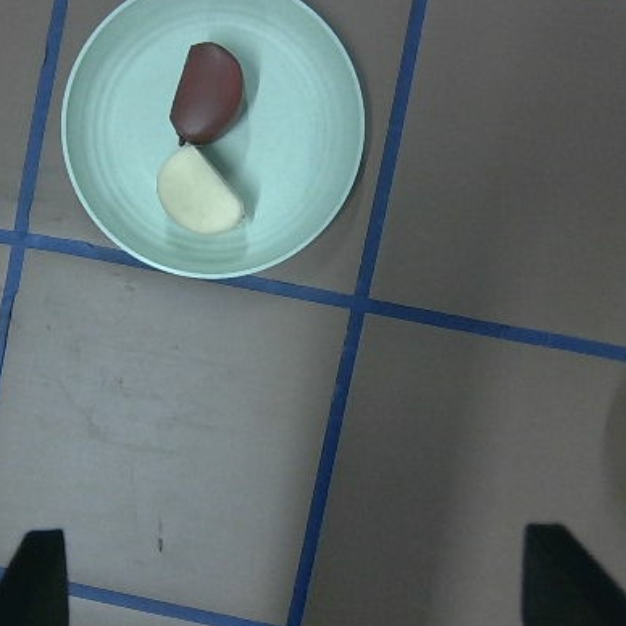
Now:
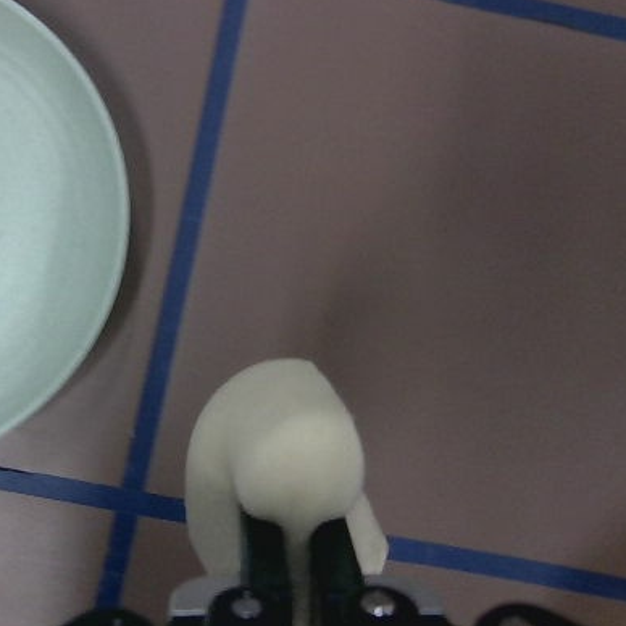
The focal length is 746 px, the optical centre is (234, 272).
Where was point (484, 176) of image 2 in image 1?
[586, 98]
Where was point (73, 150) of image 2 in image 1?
[325, 87]
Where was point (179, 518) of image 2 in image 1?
[391, 314]
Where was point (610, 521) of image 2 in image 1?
out of view
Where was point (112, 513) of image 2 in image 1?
[348, 311]
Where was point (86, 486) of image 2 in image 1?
[332, 294]
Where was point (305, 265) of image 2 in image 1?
[469, 157]
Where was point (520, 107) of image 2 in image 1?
[609, 52]
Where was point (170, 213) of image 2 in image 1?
[383, 126]
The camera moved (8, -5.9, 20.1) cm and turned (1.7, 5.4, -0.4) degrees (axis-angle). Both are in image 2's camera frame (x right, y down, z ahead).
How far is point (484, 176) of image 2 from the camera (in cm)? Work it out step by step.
In image 1: (586, 98)
Lens distortion: small
Without the rotation = (586, 98) rotated by (-1.7, -5.4, 0.4) degrees = (503, 129)
Shift in y = 129 - 176 = -47 px
Pixels from centre = 129 - 272 = -143 px
Depth = (focal length · move down - pixels from centre · move ahead) / shift = (746 · (-5.9) - (-143) · 20.1) / (-47) = (-4401.4 - (-2874.3)) / (-47) = -1527.1 / (-47) = 32.5 cm
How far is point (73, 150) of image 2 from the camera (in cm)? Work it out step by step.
In image 1: (325, 87)
Lens distortion: small
Without the rotation = (325, 87) rotated by (-1.7, -5.4, 0.4) degrees = (255, 112)
Shift in x = 255 - 73 = 182 px
Pixels from centre = 255 - 234 = 21 px
Depth = (focal length · move right - pixels from centre · move ahead) / shift = (746 · 8 - 21 · 20.1) / 182 = (5968 - 422.1) / 182 = 5545.9 / 182 = 30.5 cm
